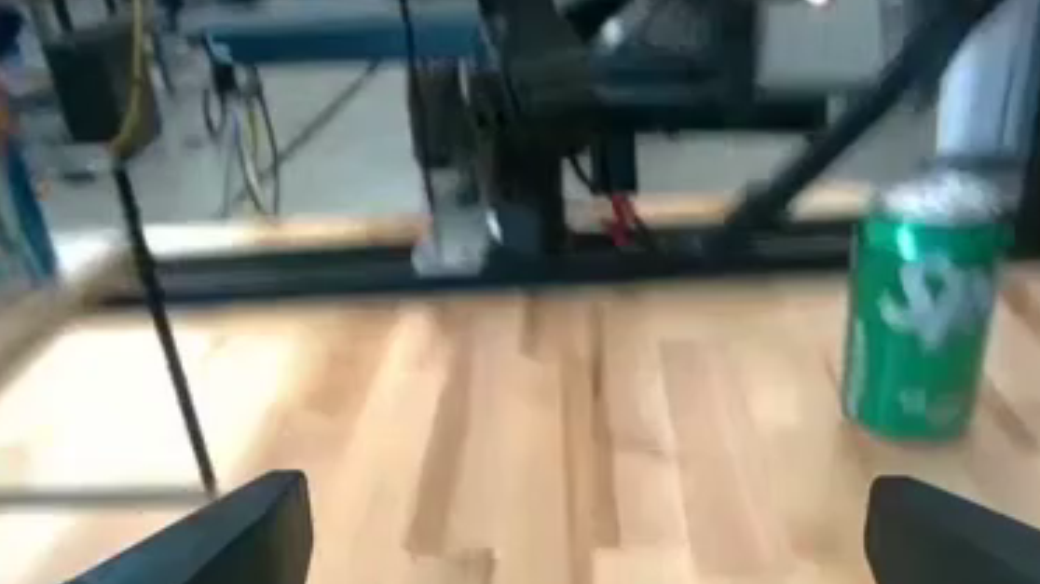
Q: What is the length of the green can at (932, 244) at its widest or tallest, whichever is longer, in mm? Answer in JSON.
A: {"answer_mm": 131}
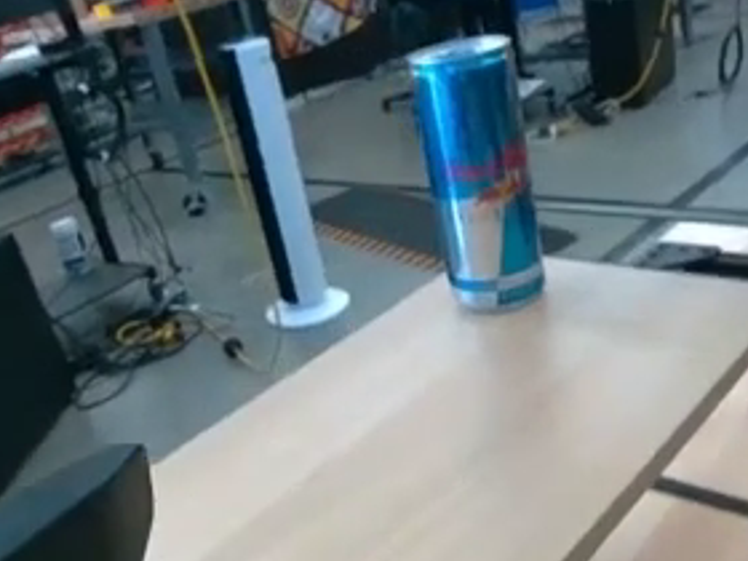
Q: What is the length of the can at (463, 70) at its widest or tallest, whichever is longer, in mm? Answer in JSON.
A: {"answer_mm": 139}
